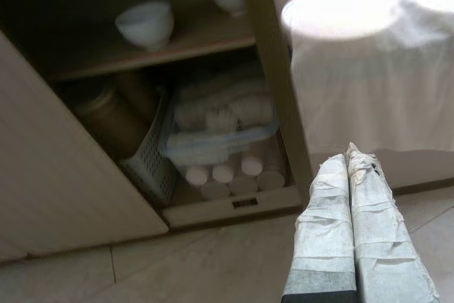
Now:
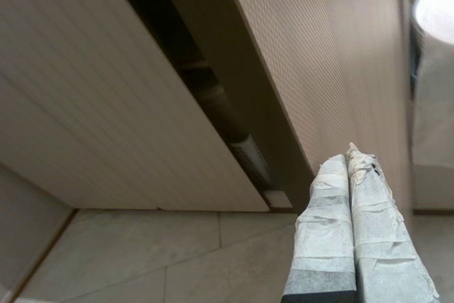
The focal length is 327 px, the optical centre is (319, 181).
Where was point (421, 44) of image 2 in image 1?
[291, 39]
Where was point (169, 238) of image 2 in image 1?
[47, 287]
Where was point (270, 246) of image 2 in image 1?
[174, 268]
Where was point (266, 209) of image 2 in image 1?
[165, 230]
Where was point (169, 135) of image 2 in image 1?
[37, 154]
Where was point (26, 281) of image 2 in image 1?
out of view
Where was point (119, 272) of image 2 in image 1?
out of view
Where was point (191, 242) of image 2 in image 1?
[78, 285]
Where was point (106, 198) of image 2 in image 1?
out of view
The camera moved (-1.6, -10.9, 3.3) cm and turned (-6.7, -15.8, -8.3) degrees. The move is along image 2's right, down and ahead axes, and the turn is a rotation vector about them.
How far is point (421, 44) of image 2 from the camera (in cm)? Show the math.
Same point in image 1: (291, 39)
Lens distortion: small
Corrected for the turn = (291, 39) rotated by (6.7, 15.8, 8.3) degrees = (409, -9)
Disparity in y = -9 - 44 = -53 px
Pixels from centre = -9 - 181 = -190 px
Depth = (focal length · move down - pixels from centre · move ahead) / disparity = (327 · (-10.9) - (-190) · 3.3) / (-53) = (-3564.3 - (-627)) / (-53) = -2937.3 / (-53) = 55.4 cm
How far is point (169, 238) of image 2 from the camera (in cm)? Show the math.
Same point in image 1: (47, 287)
Lens distortion: small
Corrected for the turn = (47, 287) rotated by (6.7, 15.8, 8.3) degrees = (170, 206)
Disparity in y = 206 - 238 = -32 px
Pixels from centre = 206 - 181 = 25 px
Depth = (focal length · move down - pixels from centre · move ahead) / disparity = (327 · (-10.9) - 25 · 3.3) / (-32) = (-3564.3 - 82.5) / (-32) = -3646.8 / (-32) = 114.0 cm
